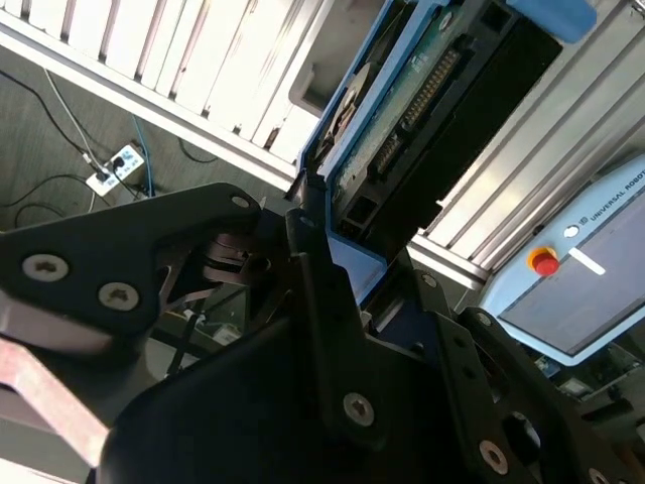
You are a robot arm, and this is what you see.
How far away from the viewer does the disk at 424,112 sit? Approx. 11 centimeters.
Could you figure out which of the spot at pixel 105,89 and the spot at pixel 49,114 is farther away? The spot at pixel 49,114.
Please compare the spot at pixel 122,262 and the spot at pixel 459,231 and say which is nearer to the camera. The spot at pixel 122,262.
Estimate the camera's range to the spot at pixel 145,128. Approx. 133 centimeters.
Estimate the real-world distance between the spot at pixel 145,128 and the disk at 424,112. Approx. 140 centimeters.
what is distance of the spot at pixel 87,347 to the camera Approx. 6 centimeters.
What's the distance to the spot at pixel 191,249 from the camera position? Approx. 10 centimeters.
